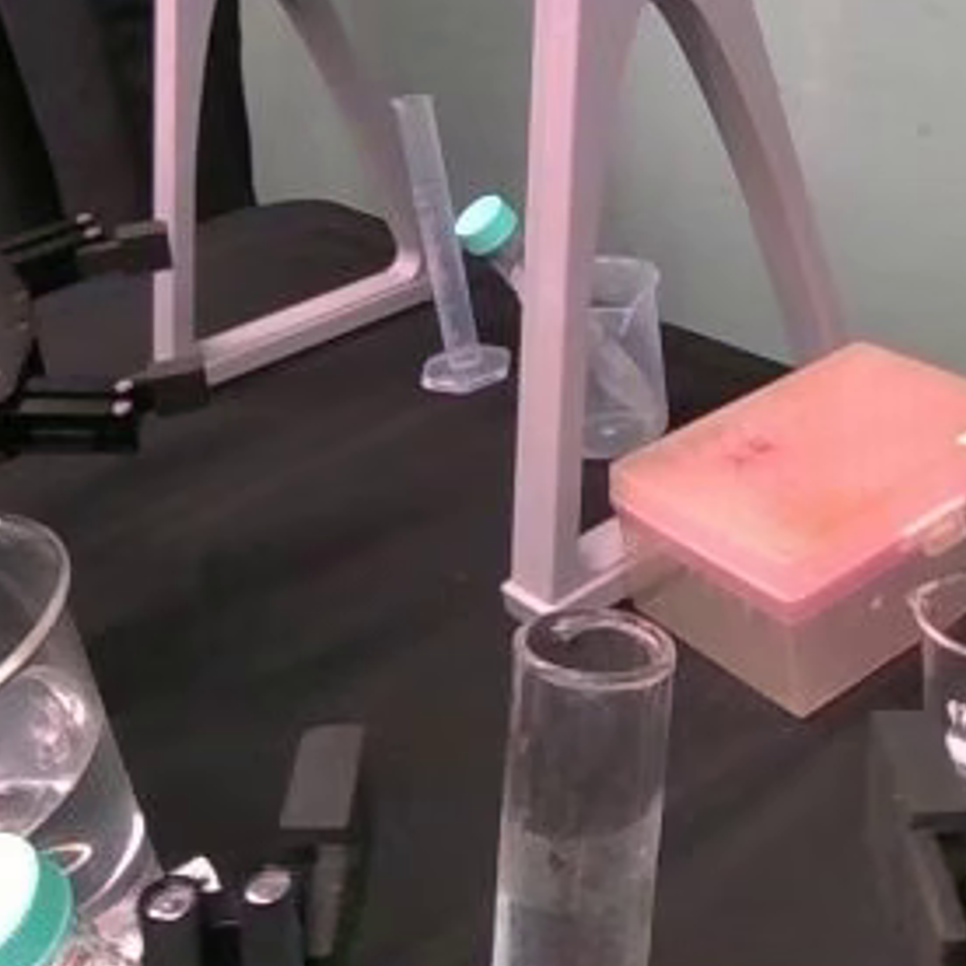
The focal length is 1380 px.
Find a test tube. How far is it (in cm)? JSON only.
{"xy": [589, 684], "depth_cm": 14.3}
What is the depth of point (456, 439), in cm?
58.5
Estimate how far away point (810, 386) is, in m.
0.46
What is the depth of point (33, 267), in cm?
48.8
